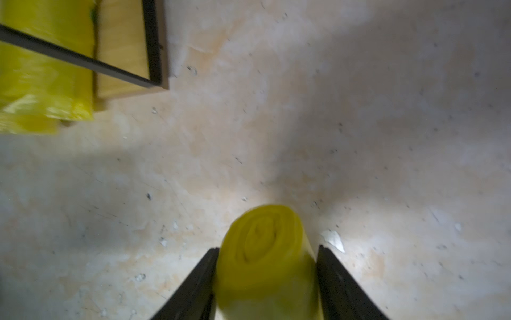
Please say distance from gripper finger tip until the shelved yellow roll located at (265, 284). The separation between the fingertips and the shelved yellow roll located at (265, 284) measures 2.7 centimeters.
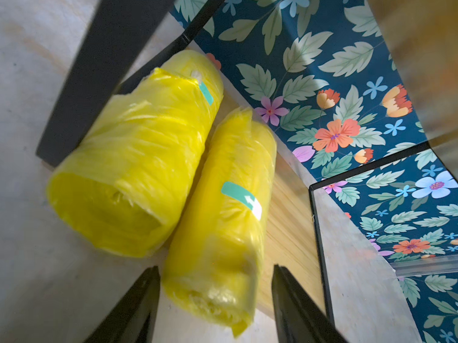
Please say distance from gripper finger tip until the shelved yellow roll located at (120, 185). The separation between the fingertips and the shelved yellow roll located at (120, 185) measures 6.1 centimeters.
